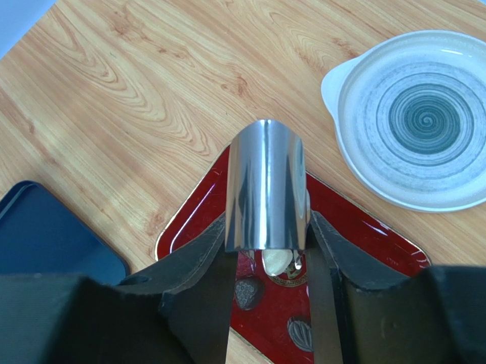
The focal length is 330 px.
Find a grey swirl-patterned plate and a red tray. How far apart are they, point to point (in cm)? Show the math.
Grey swirl-patterned plate: pixel (444, 132), depth ≈ 32.6 cm
Red tray: pixel (259, 324), depth ≈ 32.2 cm
Offset in the image plane ≈ 26.6 cm
Depth offset = 32.6 − 32.2 = 0.4 cm
Distance = √(offset in the image plane² + depth offset²) = √(26.6² + 0.4²) = 26.6 cm
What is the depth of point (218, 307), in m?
0.101
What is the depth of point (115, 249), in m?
0.360
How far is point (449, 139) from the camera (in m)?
0.324
